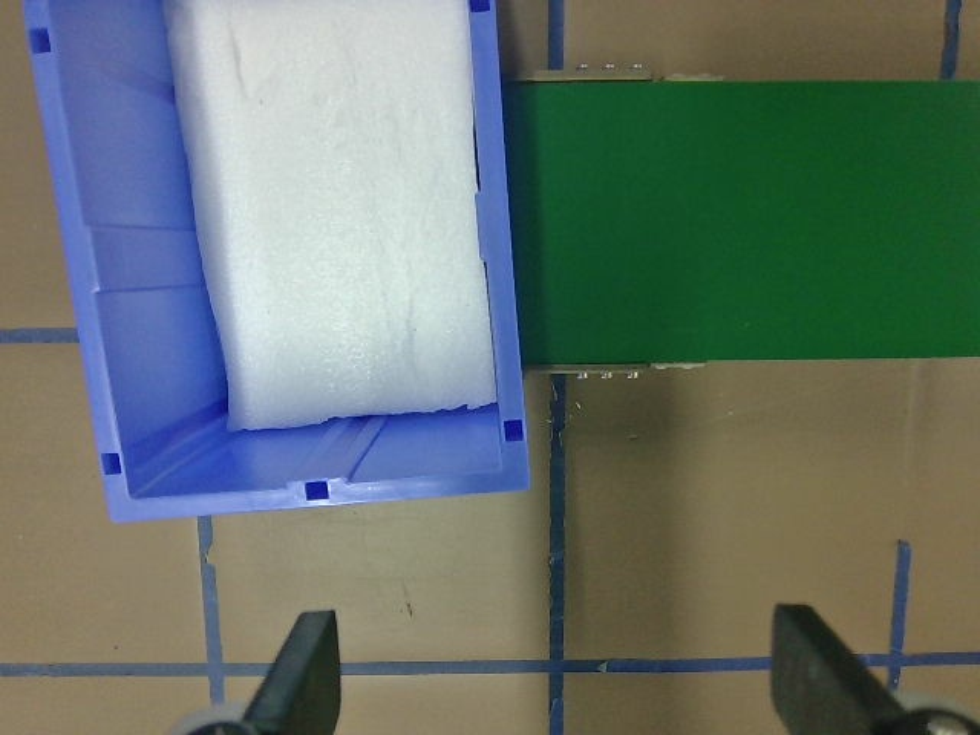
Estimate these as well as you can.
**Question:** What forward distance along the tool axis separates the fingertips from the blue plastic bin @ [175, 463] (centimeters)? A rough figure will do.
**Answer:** Roughly 21 centimetres.

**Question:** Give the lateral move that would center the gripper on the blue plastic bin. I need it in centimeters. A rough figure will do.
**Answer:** 18 centimetres left.

